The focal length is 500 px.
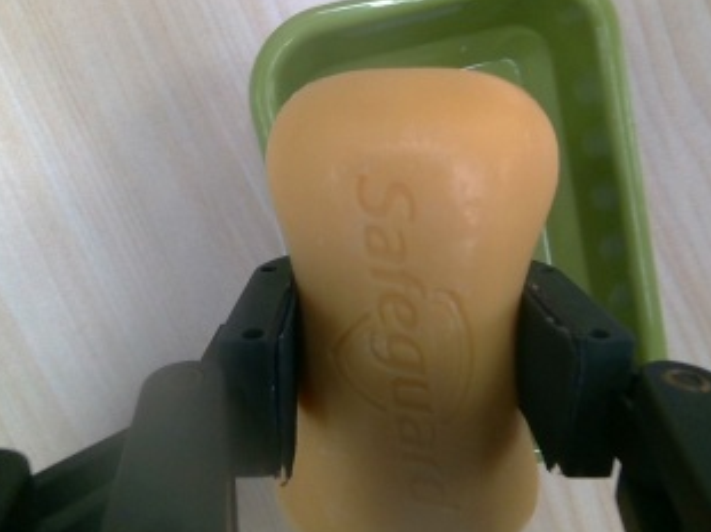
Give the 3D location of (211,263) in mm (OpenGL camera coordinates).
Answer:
(-47, 1, -163)

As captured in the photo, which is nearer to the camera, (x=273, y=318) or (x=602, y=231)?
(x=273, y=318)

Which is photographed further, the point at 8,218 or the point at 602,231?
the point at 8,218

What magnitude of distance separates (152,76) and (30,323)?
3.62 inches

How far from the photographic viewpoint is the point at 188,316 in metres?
0.166

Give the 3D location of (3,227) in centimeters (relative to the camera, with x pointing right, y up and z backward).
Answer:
(-11.6, 1.3, -16.3)

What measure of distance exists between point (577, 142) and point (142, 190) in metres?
0.133

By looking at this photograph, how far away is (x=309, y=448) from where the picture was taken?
3.56 inches

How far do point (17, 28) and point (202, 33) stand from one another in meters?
0.058

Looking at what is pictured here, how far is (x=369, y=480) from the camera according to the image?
85 millimetres

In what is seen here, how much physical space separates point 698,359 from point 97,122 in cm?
21.6

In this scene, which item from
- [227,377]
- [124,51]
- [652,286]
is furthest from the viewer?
[124,51]

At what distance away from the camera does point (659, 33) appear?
15.6 centimetres

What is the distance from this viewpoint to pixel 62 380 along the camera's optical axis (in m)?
0.170

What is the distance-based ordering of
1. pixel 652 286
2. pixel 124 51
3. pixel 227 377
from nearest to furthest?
pixel 227 377
pixel 652 286
pixel 124 51

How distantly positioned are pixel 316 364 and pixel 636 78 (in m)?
0.143

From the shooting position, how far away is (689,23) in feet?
0.510

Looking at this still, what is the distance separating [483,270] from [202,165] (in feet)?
0.370

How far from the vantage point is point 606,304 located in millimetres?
144

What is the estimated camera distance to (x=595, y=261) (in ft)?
0.471

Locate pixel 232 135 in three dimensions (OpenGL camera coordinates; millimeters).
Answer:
(-39, 41, -158)

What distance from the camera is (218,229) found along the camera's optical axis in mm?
162
